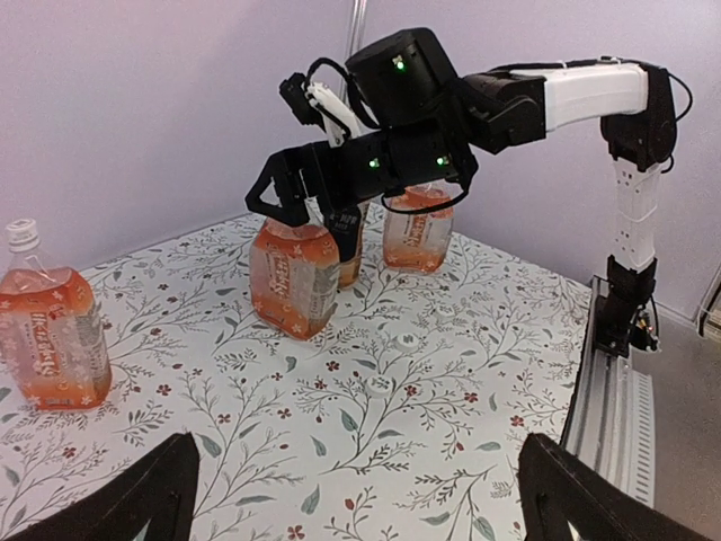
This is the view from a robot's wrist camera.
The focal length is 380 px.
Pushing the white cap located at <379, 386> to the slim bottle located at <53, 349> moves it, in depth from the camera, closer
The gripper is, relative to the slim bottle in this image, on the right.
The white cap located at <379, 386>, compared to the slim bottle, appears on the right side in the image.
